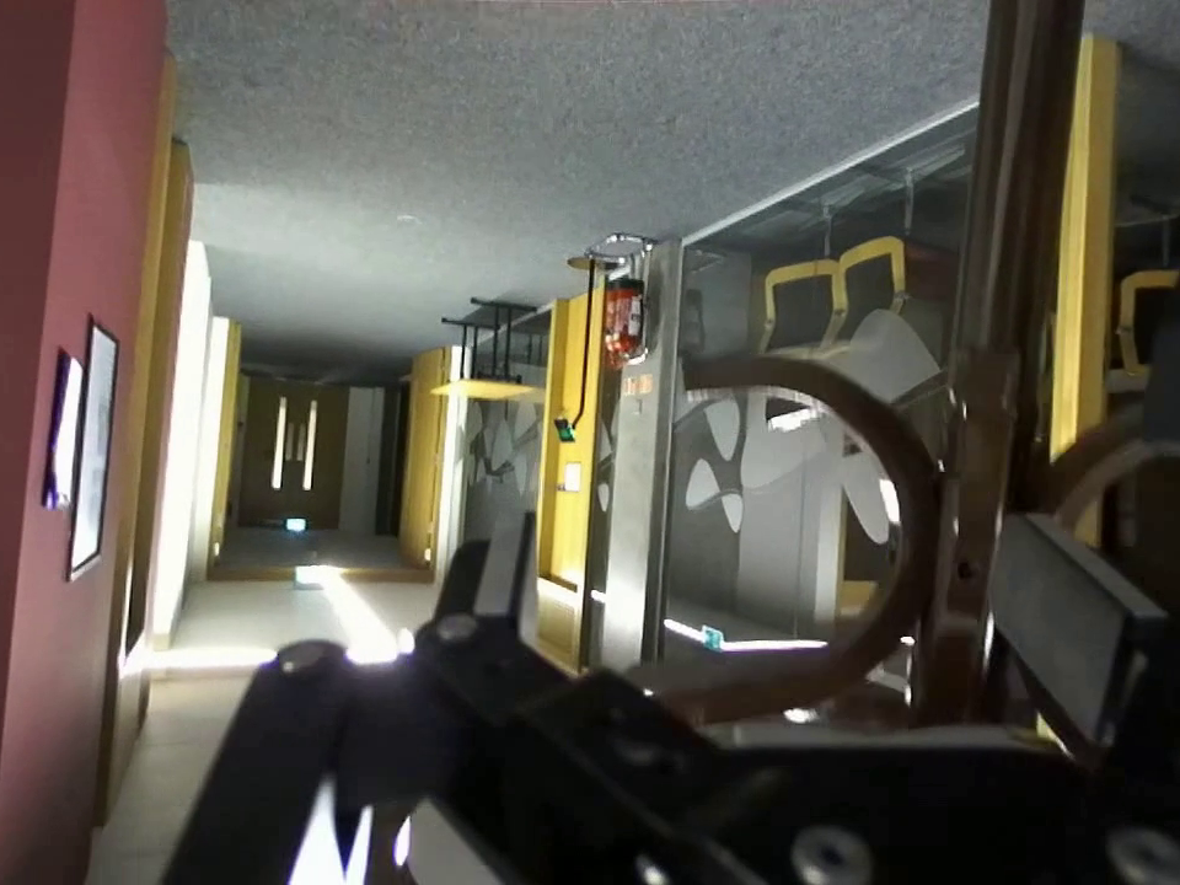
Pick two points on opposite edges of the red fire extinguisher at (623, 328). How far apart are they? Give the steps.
Actual span ≈ 57.5 cm
Edges: (623, 278), (623, 365)
Span in pixels = 365 - 278 = 87 px
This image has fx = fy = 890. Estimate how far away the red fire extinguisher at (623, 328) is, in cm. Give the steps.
Distance from the camera = focal length × actual span / span in pixels = 890 × 57.5 / 87 = 588.2 cm
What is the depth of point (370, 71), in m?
3.287
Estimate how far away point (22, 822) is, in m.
1.988
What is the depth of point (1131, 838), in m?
0.075
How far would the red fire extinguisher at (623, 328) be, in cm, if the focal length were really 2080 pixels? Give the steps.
Distance from the camera = focal length × actual span / span in pixels = 2080 × 57.5 / 87 = 1374.7 cm
